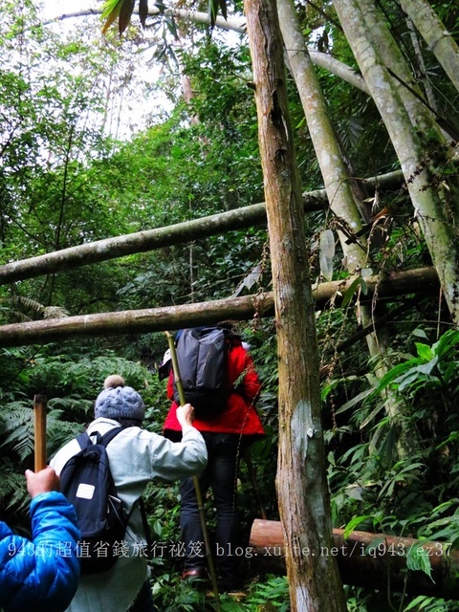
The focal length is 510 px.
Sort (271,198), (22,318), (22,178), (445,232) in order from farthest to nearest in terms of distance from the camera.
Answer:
(22,178) → (22,318) → (445,232) → (271,198)

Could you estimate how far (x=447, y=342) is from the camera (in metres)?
2.47

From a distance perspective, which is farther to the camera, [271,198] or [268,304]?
[268,304]

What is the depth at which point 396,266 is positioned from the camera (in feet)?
11.3

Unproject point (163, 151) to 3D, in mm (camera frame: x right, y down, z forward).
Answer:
(-1778, -4191, 13773)

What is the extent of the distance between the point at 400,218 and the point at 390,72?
3.17ft

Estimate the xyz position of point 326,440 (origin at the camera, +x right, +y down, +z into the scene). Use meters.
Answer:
(0.64, 0.88, 3.34)

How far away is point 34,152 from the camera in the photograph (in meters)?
7.31

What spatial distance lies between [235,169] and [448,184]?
6168 millimetres

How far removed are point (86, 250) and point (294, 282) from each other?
2625mm

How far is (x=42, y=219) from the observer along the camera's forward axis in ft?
25.9

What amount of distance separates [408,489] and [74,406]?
3.96 metres

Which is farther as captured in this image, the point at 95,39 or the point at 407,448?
the point at 95,39

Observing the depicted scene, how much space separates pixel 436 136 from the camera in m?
3.20

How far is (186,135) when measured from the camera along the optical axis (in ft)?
37.5

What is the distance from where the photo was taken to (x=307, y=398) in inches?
76.3

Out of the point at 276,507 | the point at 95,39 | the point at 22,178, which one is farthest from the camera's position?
the point at 95,39

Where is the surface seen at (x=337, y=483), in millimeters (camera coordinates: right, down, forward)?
(710, 1171, 3352)

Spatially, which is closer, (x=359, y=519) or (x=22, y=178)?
(x=359, y=519)

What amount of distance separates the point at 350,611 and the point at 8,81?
24.1 ft

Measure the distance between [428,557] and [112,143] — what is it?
7827mm

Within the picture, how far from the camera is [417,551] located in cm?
206

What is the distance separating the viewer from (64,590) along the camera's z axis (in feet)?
5.05
